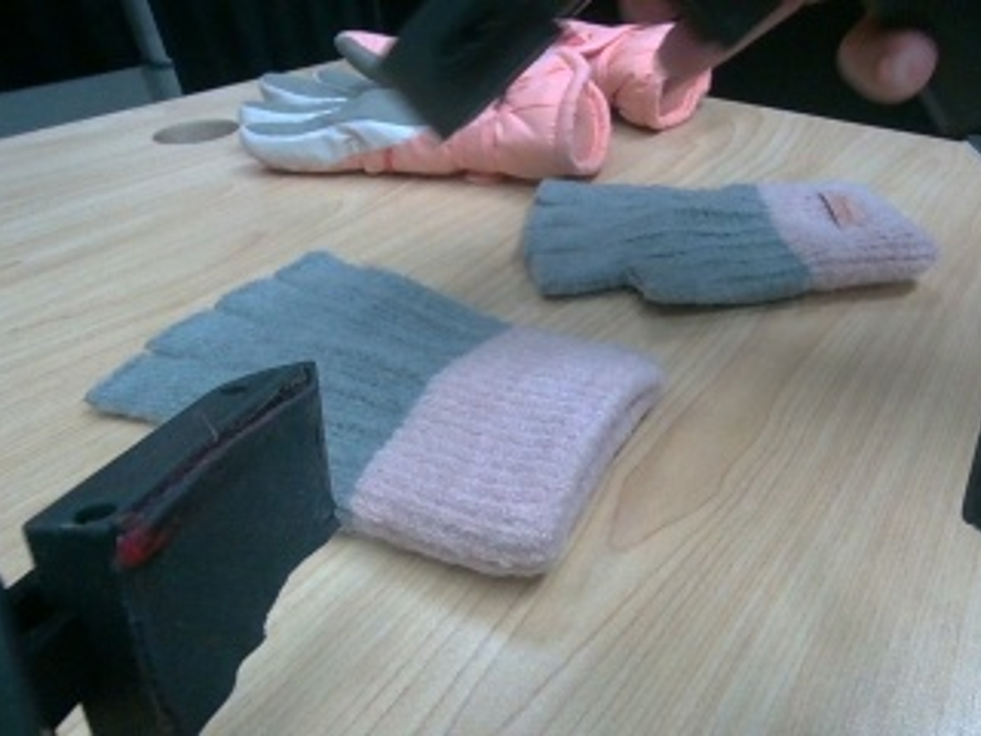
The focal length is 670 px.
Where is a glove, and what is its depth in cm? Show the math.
Pixel: (335, 124)
Edges: (244, 141), (607, 110)
Apparent size = √((607 − 244)² + (141 − 110)²) = 364 px
Real size ≈ 19.1 cm
Distance from the camera = focal length × real size ÷ apparent size = 670 × 19.1 ÷ 364 = 35.2 cm
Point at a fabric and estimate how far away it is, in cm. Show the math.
Pixel: (746, 243)
Edges: (525, 241), (936, 245)
Apparent size = √((936 − 525)² + (245 − 241)²) = 411 px
Real size ≈ 16.2 cm
Distance from the camera = focal length × real size ÷ apparent size = 670 × 16.2 ÷ 411 = 26.4 cm
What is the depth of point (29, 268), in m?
0.27
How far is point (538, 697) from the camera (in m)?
0.13
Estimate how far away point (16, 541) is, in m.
0.16
